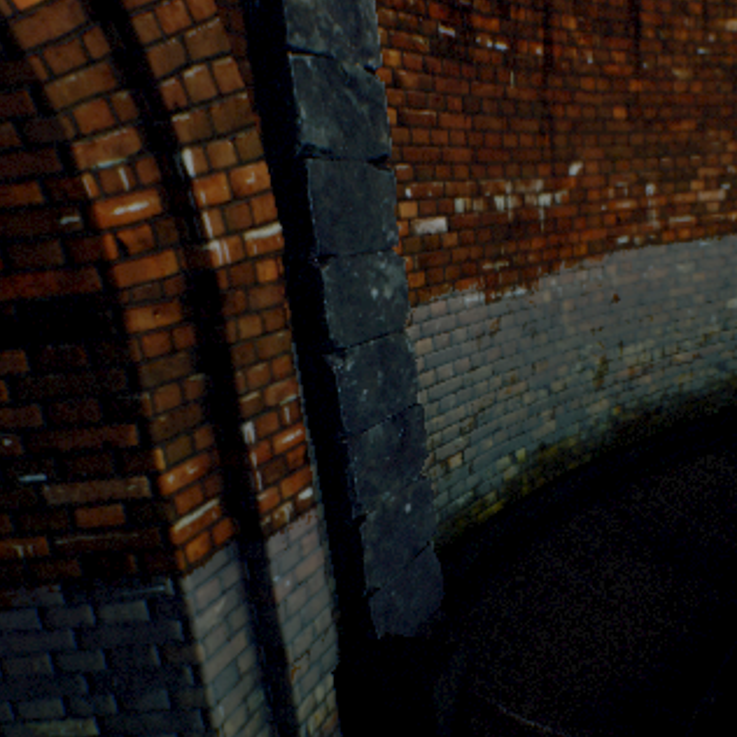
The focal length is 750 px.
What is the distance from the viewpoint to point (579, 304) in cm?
529

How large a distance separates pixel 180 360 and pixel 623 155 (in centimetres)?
401

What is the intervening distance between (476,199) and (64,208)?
2.65 metres

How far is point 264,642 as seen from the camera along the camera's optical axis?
3.02 m

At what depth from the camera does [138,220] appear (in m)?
2.55

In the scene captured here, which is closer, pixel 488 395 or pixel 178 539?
pixel 178 539

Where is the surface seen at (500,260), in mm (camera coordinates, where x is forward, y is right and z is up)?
(4687, 850, 670)

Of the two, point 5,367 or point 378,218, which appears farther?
point 378,218

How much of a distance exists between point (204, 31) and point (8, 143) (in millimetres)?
728

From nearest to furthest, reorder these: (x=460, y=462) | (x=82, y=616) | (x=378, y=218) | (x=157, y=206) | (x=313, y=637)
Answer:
(x=157, y=206), (x=82, y=616), (x=313, y=637), (x=378, y=218), (x=460, y=462)

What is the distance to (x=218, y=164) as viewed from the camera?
2687mm

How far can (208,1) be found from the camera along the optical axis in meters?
2.66

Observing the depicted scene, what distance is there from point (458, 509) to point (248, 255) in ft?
7.54

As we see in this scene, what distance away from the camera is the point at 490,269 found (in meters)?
4.63

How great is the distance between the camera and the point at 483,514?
184 inches

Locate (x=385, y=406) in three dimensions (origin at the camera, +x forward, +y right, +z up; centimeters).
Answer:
(352, 10, -19)

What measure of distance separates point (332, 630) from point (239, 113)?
213cm

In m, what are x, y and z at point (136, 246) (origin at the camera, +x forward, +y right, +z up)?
(2.54, -0.72, 0.38)

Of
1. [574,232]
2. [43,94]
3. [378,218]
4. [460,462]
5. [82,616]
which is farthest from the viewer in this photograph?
[574,232]

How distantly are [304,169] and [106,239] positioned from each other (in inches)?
35.9

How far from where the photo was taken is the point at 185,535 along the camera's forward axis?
272 cm

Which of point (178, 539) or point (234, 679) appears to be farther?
point (234, 679)

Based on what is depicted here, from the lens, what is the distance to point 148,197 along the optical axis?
259 cm
